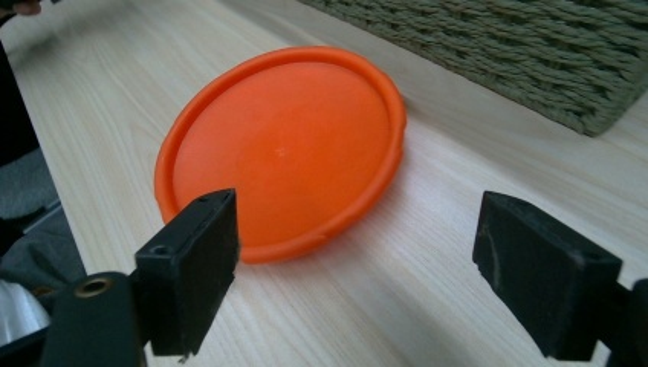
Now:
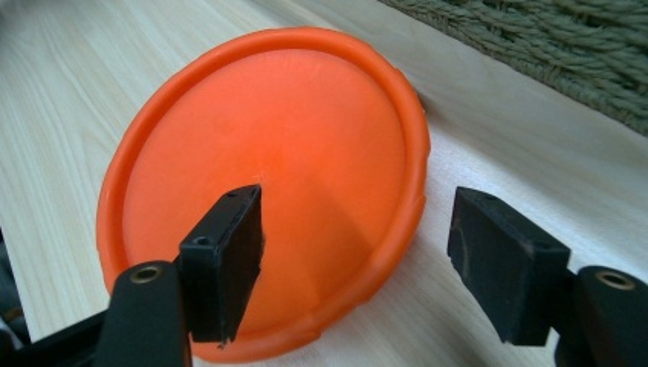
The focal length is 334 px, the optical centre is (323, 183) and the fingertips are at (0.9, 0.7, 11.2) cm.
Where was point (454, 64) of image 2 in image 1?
[426, 76]
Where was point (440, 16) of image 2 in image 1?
[416, 42]
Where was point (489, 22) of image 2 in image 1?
[448, 45]
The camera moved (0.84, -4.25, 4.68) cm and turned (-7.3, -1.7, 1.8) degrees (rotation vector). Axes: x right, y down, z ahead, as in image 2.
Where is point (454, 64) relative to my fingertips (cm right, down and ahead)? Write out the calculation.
Same point in image 1: (426, 76)
Lens distortion: small
With the camera's turn undone = (426, 76) rotated by (7.3, 1.7, -1.8) degrees = (438, 22)
Parallax in y = 22 − 64 = -42 px
Pixels from centre = 22 − 183 = -161 px
Depth = (focal length × move down − pixels from centre × move ahead) / parallax = (334 × (-4.25) − (-161) × 4.68) / (-42) = (-1419.5 − (-753.48)) / (-42) = -666.02 / (-42) = 15.9 cm
Right of the camera = (x − centre x) × depth / focal length = (454 − 323) × 15.9 / 334 = 6.2 cm
Down from the camera = (y − centre y) × depth / focal length = (64 − 183) × 15.9 / 334 = -5.7 cm
Offset = (right, down, depth) − fingertips = (6.2, -5.7, 15.9) − (0.9, 0.7, 11.2) = (5.3, -6.4, 4.7) cm
Between the fingers? no
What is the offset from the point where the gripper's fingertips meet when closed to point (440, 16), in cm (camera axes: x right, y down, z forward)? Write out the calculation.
Same point in image 1: (416, 42)
Lens distortion: small
With the camera's turn undone = (416, 42) rotated by (7.3, 1.7, -1.8) degrees = (428, -16)
Parallax in y = -16 − 16 = -32 px
Pixels from centre = -16 − 183 = -199 px
Depth = (focal length × move down − pixels from centre × move ahead) / parallax = (334 × (-4.25) − (-199) × 4.68) / (-32) = (-1419.5 − (-931.32)) / (-32) = -488.18 / (-32) = 15.3 cm
Right of the camera = (x − centre x) × depth / focal length = (440 − 323) × 15.3 / 334 = 5.4 cm
Down from the camera = (y − centre y) × depth / focal length = (16 − 183) × 15.3 / 334 = -7.6 cm
Offset = (right, down, depth) − fingertips = (5.4, -7.6, 15.3) − (0.9, 0.7, 11.2) = (4.5, -8.3, 4.1) cm
Between the fingers? no
